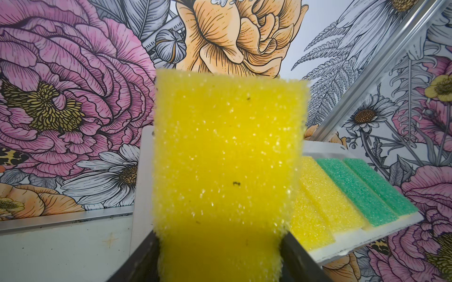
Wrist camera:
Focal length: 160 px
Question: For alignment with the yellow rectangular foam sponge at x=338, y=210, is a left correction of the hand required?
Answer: no

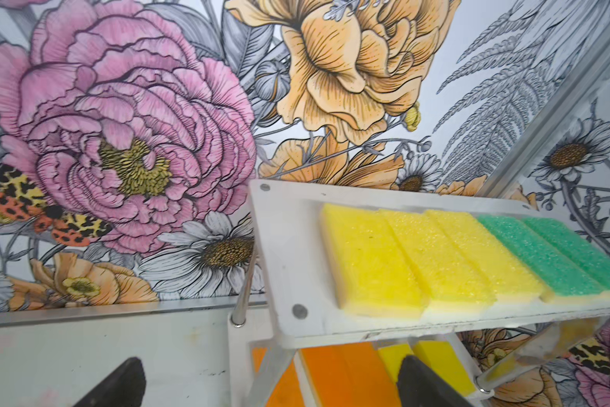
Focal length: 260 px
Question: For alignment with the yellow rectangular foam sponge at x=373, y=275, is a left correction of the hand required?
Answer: no

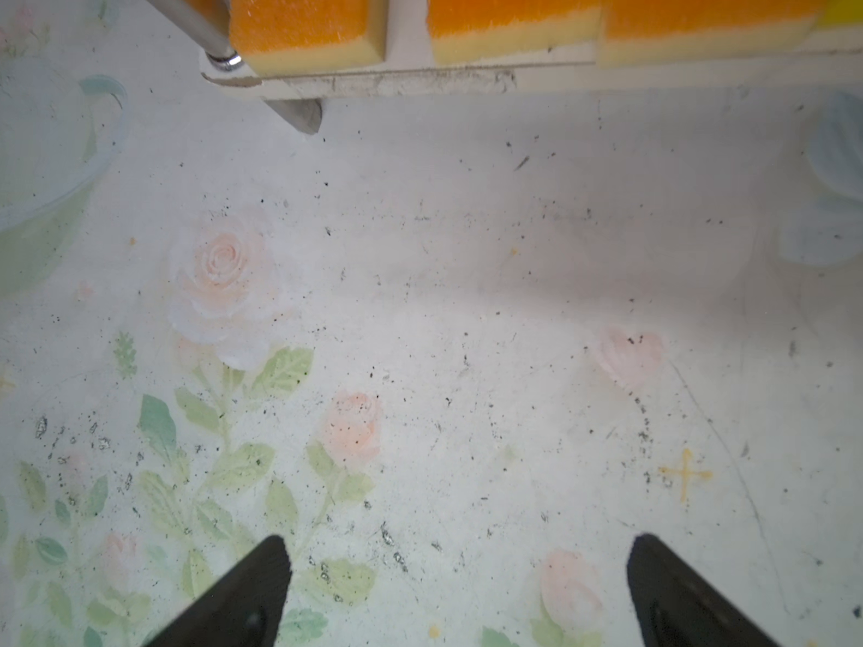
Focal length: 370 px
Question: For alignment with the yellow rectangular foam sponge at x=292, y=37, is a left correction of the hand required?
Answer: yes

